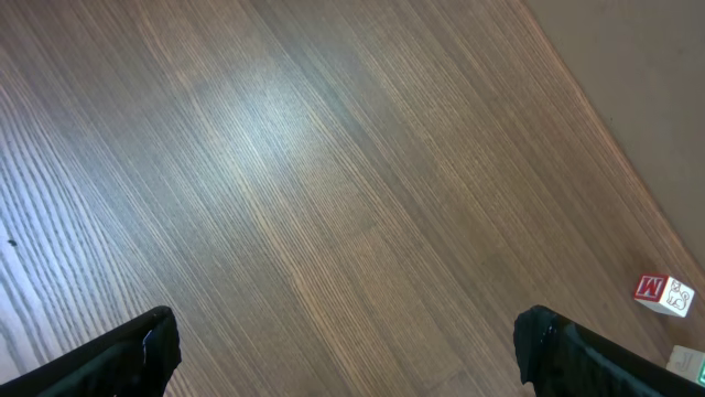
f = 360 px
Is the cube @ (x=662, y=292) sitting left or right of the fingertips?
Right.
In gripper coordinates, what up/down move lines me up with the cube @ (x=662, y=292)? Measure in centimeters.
Down by 16.4 centimeters.
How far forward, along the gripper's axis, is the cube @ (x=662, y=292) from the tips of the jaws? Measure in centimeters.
20.3 centimeters.
